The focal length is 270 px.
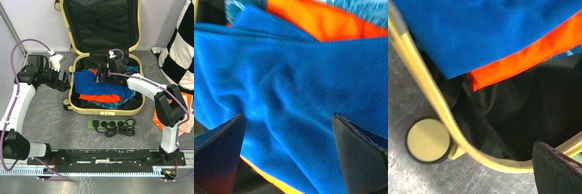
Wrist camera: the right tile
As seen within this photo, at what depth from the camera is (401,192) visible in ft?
1.100

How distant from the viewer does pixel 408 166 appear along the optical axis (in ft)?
1.107

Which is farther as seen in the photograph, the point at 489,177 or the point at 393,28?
the point at 489,177

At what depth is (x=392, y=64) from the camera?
331mm

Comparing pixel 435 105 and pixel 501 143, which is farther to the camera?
pixel 501 143

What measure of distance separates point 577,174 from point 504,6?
0.696 feet

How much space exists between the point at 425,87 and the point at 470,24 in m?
0.080

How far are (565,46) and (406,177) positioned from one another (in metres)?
0.247

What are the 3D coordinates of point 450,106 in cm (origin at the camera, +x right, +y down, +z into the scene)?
(-3.4, 0.9, 26.5)

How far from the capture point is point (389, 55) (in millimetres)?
330

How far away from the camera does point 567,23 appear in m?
0.311

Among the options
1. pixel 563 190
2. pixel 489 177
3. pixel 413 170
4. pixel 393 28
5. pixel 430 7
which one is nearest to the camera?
pixel 563 190

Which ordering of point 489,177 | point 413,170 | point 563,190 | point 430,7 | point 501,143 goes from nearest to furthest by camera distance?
point 563,190
point 430,7
point 501,143
point 413,170
point 489,177

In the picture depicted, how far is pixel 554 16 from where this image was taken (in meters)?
0.295

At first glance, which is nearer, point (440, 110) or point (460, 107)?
point (440, 110)

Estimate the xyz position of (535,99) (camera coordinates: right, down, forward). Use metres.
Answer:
(0.062, 0.004, 0.347)

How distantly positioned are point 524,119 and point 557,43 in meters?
0.094

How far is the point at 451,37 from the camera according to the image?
10.45 inches

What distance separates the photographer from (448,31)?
0.264 meters

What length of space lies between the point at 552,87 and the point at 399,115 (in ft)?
0.636

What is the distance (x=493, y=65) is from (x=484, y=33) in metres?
0.036

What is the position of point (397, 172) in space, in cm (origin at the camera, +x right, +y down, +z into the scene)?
(-11.1, 9.6, 33.4)

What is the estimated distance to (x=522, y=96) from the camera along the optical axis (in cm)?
35.4
